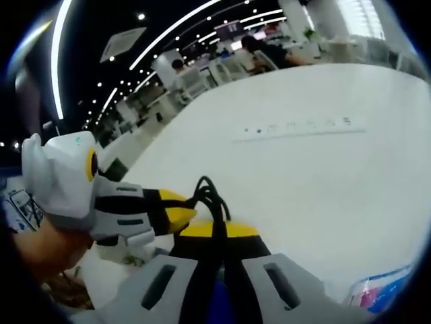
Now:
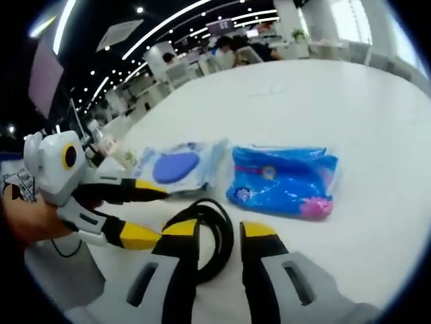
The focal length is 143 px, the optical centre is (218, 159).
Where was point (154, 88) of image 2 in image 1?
[165, 98]
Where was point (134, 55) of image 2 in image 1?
[141, 64]
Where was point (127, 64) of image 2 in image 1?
[135, 74]
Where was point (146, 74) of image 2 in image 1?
[156, 84]
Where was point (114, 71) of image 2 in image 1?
[122, 82]
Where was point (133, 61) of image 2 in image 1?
[141, 71]
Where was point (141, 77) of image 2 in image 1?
[151, 86]
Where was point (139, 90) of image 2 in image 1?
[150, 100]
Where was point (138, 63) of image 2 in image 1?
[147, 72]
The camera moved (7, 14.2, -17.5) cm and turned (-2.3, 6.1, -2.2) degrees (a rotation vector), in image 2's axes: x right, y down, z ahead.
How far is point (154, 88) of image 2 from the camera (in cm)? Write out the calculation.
Match in image 1: (165, 98)
Lens distortion: too large to triangulate
Depth by eye: about 360.6 cm
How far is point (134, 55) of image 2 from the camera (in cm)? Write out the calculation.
Match in image 1: (141, 64)
Lens distortion: too large to triangulate
Depth by eye: about 354.4 cm
